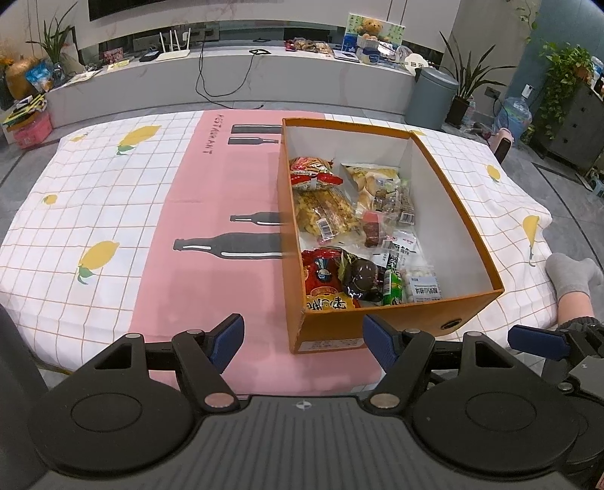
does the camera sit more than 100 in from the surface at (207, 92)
no

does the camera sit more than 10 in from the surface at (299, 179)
yes

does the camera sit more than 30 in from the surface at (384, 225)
no

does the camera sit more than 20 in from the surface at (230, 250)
no

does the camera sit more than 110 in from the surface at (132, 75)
no

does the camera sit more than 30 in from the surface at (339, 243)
no

